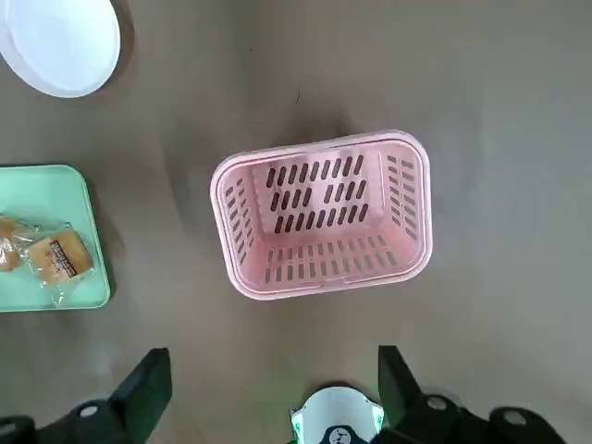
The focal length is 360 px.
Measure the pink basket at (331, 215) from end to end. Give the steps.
Actual size ≈ 27.1 cm
Endpoints: (219, 230), (429, 201)
Apparent size = √((429 - 219)² + (230 - 201)²) = 212 px
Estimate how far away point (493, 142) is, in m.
0.574
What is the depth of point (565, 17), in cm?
52.0
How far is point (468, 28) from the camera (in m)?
0.525
